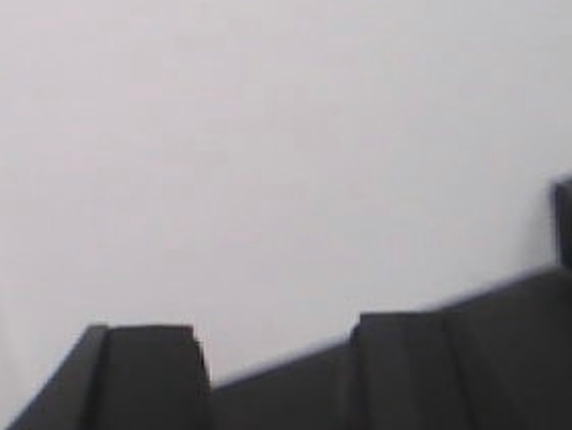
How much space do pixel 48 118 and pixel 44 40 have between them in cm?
5.1

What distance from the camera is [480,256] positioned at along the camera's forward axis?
80.1 cm

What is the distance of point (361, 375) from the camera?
11.0cm

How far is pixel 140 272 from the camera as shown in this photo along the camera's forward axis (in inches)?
27.68

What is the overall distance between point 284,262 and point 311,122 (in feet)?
0.344

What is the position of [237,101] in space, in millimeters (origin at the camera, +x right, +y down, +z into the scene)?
(-33, -77, 692)

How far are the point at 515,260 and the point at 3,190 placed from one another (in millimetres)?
402

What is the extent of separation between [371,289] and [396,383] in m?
0.669

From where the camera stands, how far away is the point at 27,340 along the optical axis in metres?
0.688

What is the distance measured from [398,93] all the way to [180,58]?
0.167 metres

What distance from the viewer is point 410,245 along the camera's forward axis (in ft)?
2.542

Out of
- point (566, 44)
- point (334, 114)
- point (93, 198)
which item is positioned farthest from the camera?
point (566, 44)

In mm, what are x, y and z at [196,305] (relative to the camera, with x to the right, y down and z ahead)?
(-63, 64, 726)

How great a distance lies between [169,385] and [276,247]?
62.4 centimetres

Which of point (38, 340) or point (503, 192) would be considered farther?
point (503, 192)

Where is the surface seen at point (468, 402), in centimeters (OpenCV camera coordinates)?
(1.9, 1.9, 10.5)

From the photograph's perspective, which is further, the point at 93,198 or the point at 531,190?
the point at 531,190

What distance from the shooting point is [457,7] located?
0.731 metres

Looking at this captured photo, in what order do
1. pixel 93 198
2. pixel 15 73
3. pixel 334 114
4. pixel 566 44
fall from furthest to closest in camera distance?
pixel 566 44 → pixel 334 114 → pixel 93 198 → pixel 15 73

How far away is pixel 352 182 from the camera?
74.2 centimetres

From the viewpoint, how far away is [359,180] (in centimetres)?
74.3

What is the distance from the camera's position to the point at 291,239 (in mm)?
737

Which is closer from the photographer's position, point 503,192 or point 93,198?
point 93,198
